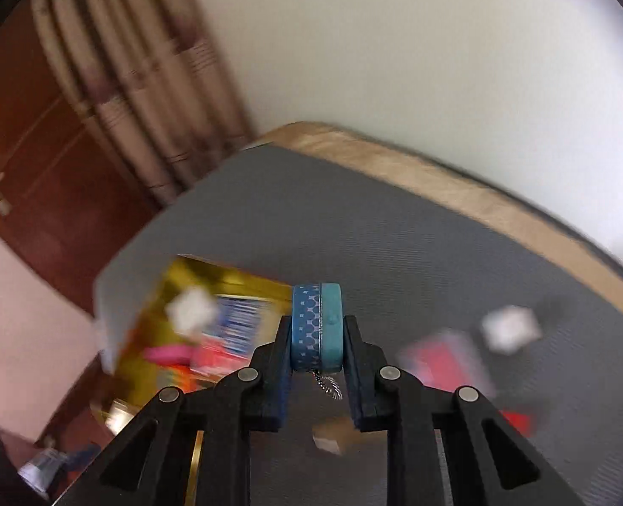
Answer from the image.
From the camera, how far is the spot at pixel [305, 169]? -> About 0.421 meters.
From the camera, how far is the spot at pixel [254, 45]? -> About 0.446 meters.
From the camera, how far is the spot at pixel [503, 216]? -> About 0.265 meters.
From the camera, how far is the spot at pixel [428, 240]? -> About 0.278 meters.
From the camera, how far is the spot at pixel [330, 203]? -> About 0.354 meters.
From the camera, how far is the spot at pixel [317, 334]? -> About 0.100 meters.
